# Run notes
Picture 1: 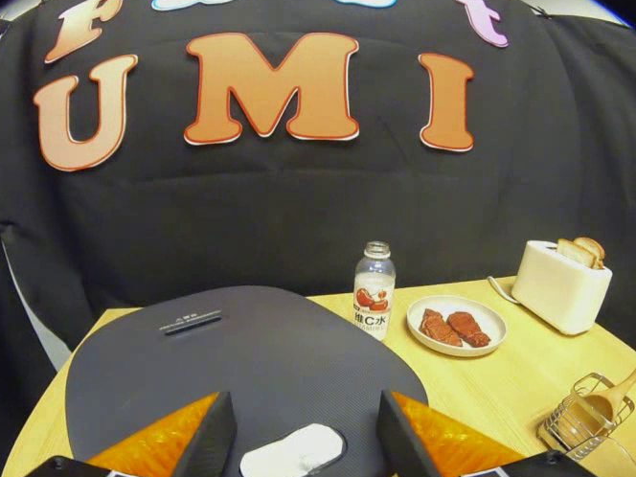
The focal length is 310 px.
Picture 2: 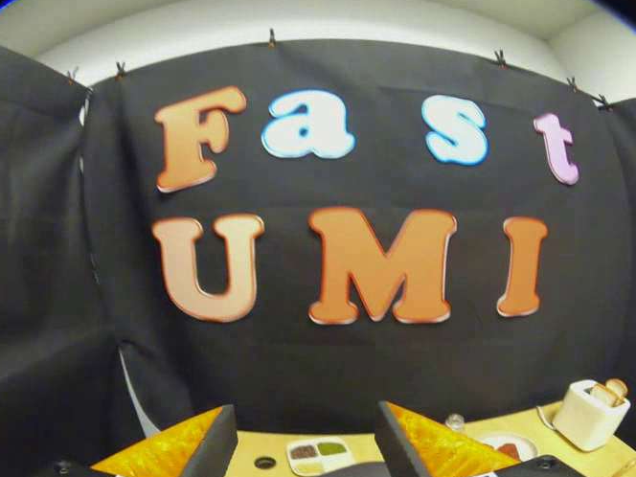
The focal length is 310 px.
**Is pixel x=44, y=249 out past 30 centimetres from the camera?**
yes

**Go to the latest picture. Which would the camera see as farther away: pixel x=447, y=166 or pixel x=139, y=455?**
pixel x=447, y=166

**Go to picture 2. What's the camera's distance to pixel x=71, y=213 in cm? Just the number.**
68.2

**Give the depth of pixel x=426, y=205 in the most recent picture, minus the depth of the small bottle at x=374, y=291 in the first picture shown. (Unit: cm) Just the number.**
29.1

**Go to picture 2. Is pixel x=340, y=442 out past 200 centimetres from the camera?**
no

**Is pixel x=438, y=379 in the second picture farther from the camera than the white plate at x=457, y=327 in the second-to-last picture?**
yes

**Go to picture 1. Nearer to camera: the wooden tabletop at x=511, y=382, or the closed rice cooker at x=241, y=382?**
closed rice cooker

